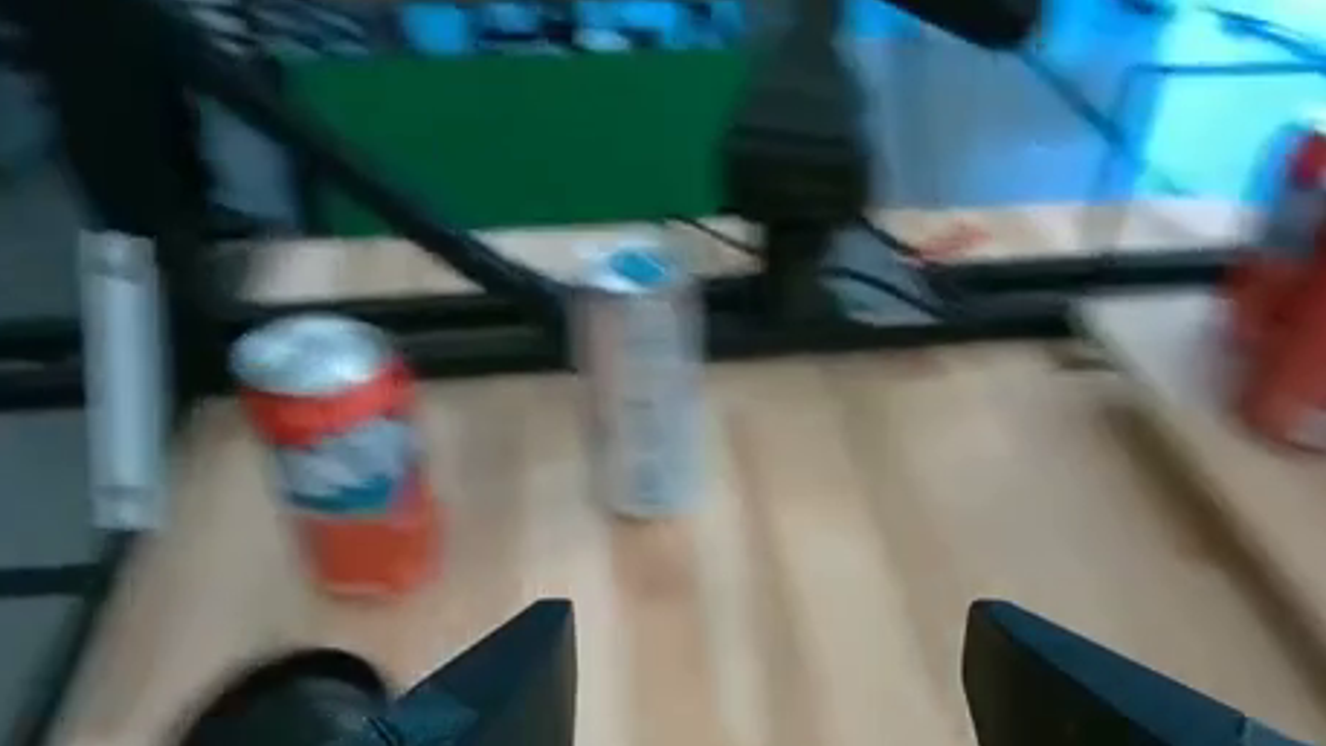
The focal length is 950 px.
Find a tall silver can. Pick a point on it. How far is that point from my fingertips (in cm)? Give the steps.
Where the fingertips would meet: pixel (795, 647), depth ≈ 10.9 cm
Tall silver can: pixel (636, 303), depth ≈ 40.2 cm
Ahead = object depth - fingertip depth = 40.2 - 10.9 = 29.3 cm
Right of the fingertips ≈ -3.9 cm
Down from the fingertips ≈ -9.7 cm
Total distance = √(ahead² + right² + down²) = √(29.3² + (-3.9)² + (-9.7)²) = 31.1 cm
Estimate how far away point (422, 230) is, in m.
0.510
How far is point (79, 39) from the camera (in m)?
0.430
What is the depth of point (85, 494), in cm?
49.4
